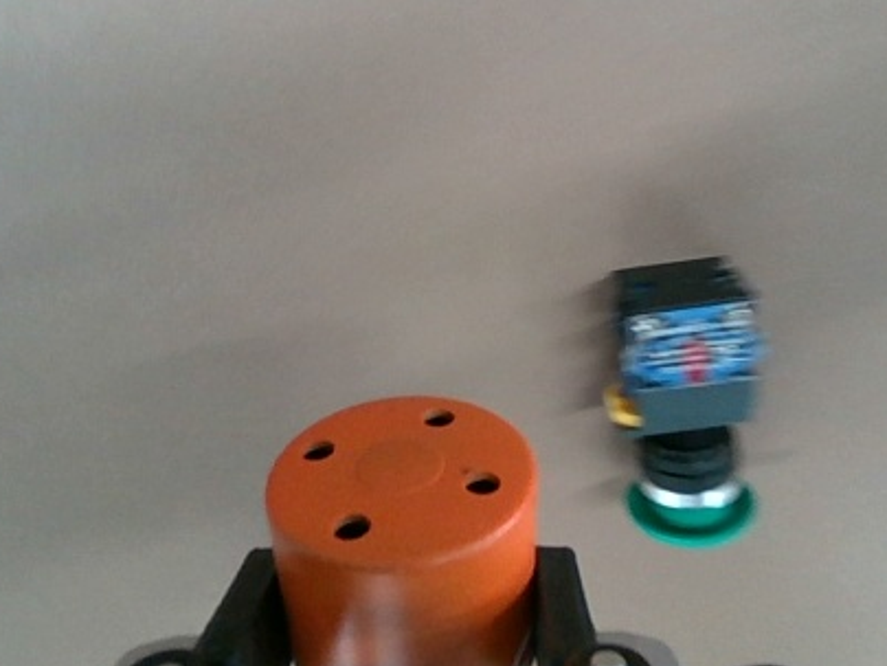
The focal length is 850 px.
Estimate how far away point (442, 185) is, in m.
0.231
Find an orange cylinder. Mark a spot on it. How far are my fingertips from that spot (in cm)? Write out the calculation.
Where the fingertips would meet: pixel (412, 593), depth ≈ 16.4 cm
Orange cylinder: pixel (402, 497), depth ≈ 13.6 cm
Forward = object depth - fingertip depth = 13.6 - 16.4 = -2.8 cm
Right of the fingertips ≈ 0.0 cm
Down from the fingertips ≈ -2.6 cm
Distance = √(forward² + right² + down²) = √((-2.8)² + 0.0² + (-2.6)²) = 3.8 cm
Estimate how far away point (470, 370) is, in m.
0.256
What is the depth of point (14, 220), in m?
0.230
